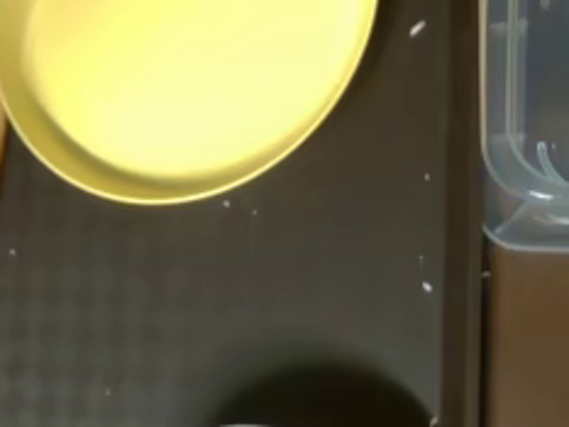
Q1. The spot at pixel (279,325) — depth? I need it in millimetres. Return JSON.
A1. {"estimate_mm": 338}

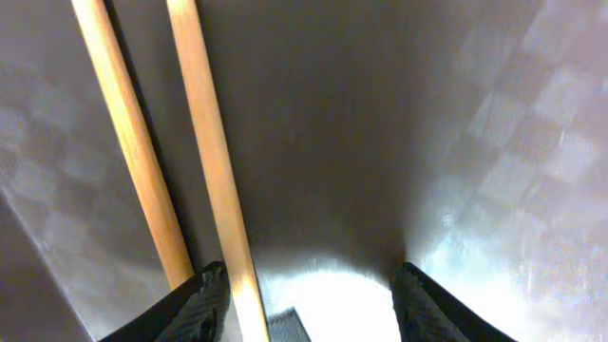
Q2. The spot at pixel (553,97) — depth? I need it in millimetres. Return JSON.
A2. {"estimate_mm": 79}

